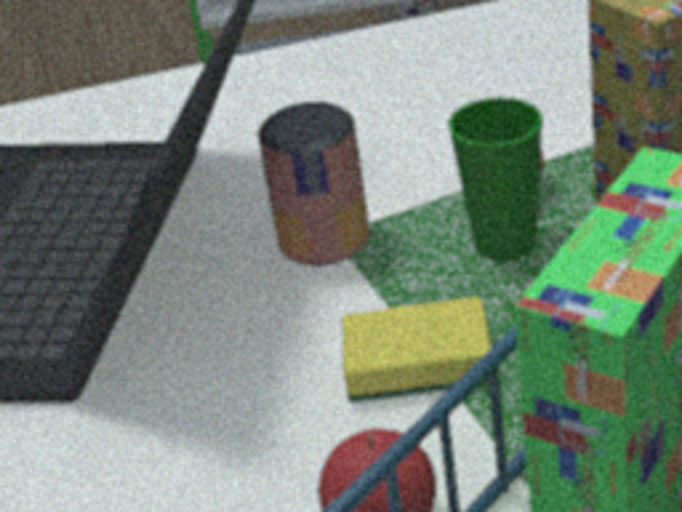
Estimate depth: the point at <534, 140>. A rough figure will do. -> 99 cm
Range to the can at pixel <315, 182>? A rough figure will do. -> 103 cm
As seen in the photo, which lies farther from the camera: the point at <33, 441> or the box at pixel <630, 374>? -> The point at <33, 441>
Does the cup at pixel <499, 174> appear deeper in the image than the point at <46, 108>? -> No
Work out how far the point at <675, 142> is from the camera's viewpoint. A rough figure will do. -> 95 cm
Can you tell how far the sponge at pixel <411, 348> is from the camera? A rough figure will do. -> 94 cm
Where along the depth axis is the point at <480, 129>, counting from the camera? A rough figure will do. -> 104 cm
